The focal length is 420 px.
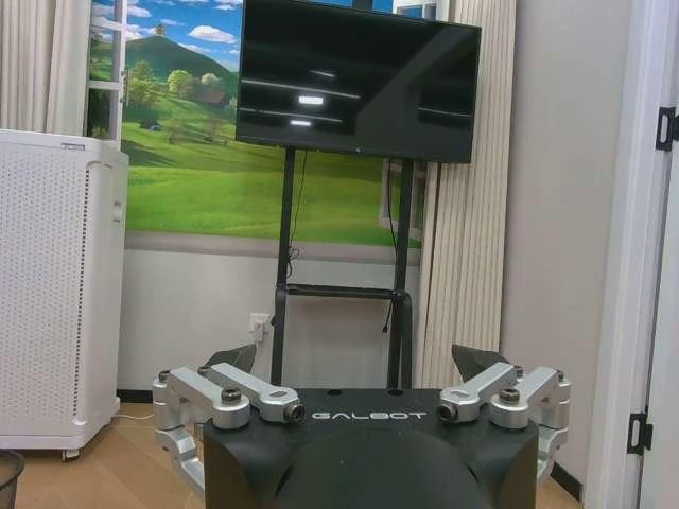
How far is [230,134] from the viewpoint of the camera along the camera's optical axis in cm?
181.4

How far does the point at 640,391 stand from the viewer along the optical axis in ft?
4.009

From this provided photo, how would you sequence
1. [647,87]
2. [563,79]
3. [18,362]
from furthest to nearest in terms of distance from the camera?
[563,79] → [18,362] → [647,87]

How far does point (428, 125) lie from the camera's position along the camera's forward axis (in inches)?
65.19

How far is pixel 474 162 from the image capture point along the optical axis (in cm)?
178.0

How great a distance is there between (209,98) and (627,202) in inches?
63.40

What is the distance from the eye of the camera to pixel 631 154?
1.191 metres

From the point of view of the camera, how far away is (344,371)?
6.328 ft

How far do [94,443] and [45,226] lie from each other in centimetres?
79.3

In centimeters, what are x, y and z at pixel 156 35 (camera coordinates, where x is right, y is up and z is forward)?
(-76.1, 95.4, 176.2)

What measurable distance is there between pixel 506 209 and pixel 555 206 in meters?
0.298

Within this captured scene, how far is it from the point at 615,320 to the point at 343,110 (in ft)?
3.836

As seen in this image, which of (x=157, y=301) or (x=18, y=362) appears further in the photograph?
(x=157, y=301)

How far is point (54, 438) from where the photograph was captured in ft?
4.305

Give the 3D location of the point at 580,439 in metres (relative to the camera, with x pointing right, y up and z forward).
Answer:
(0.820, -0.605, 1.364)

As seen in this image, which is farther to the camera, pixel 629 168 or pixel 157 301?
pixel 157 301

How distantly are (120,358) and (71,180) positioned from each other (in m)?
0.874

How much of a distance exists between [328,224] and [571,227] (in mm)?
963

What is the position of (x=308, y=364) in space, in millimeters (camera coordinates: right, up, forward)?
(-119, -492, 1910)

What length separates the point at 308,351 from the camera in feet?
6.252

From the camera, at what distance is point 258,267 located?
186.0 centimetres

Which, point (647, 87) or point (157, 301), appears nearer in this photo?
point (647, 87)

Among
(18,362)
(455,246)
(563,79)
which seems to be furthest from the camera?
(455,246)
